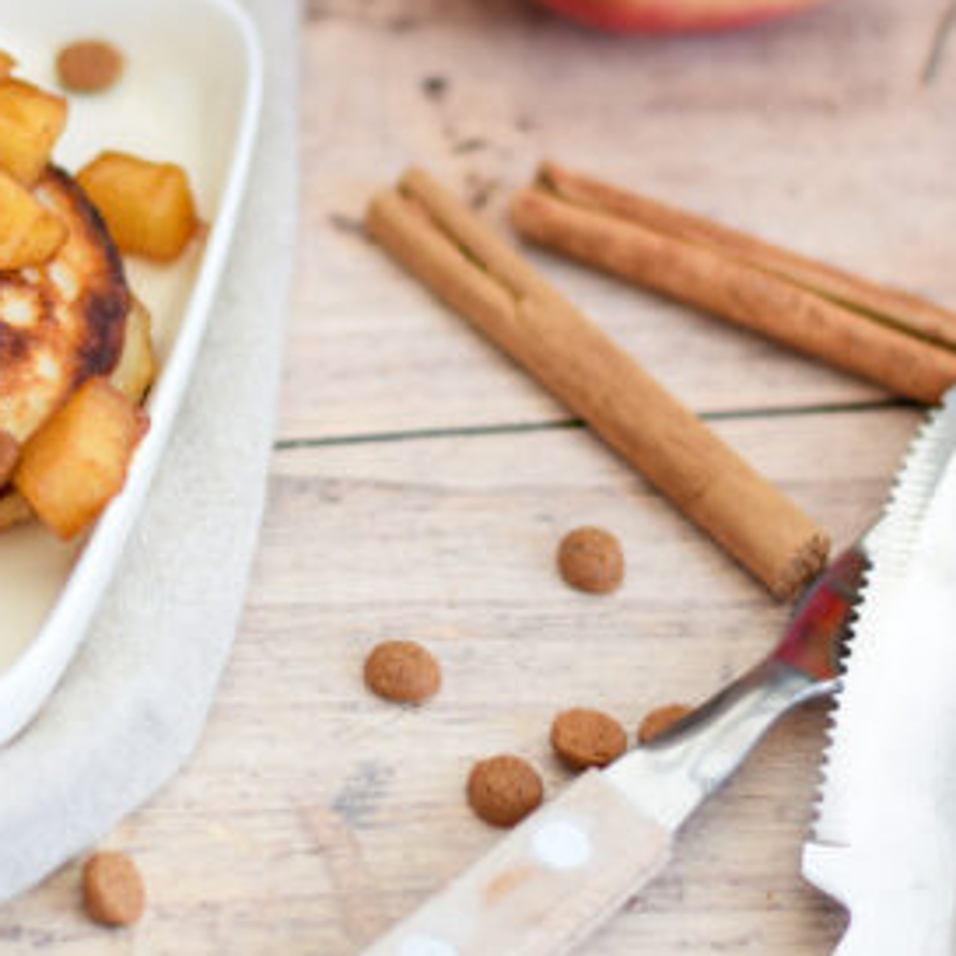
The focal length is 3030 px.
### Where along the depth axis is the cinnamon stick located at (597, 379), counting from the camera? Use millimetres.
412

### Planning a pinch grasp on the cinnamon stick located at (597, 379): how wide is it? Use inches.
0.4

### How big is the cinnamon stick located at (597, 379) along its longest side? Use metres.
0.078

